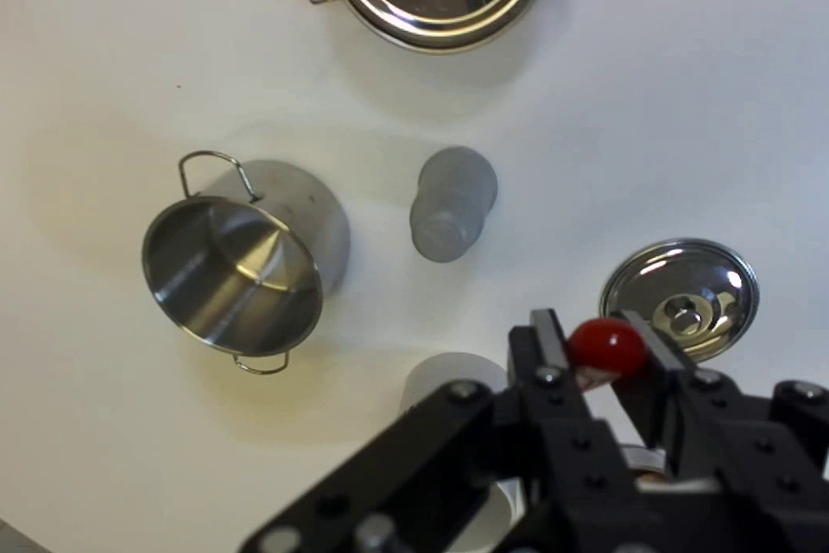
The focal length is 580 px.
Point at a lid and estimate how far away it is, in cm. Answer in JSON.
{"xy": [684, 282], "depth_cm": 35.7}
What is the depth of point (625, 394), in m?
0.148
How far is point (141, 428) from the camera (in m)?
0.463
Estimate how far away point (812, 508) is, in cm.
8.3
